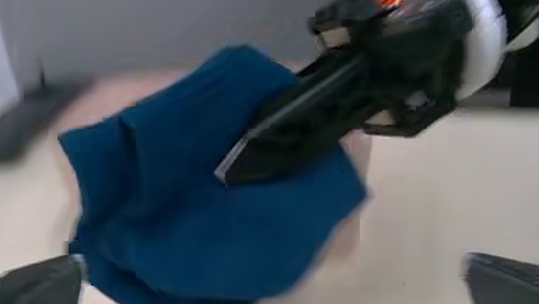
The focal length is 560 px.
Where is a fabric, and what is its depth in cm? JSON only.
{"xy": [186, 250], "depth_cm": 20.2}
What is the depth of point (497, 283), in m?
0.087
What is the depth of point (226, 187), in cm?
21.0
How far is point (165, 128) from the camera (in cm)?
19.0
